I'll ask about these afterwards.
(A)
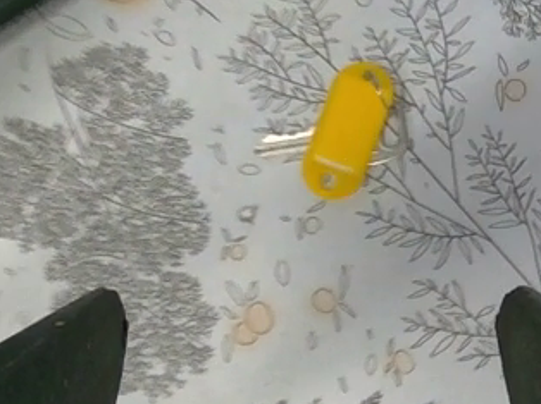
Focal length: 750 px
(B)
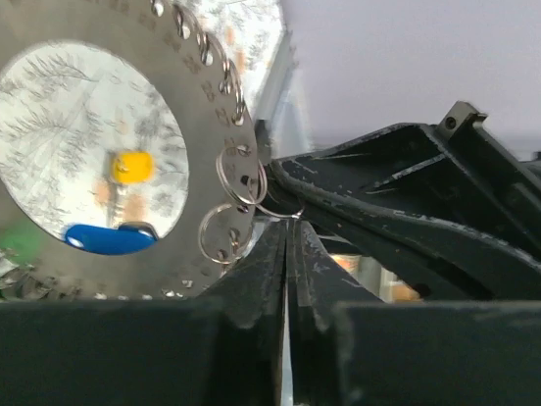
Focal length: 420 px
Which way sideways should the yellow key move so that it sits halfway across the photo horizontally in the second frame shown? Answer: Right.
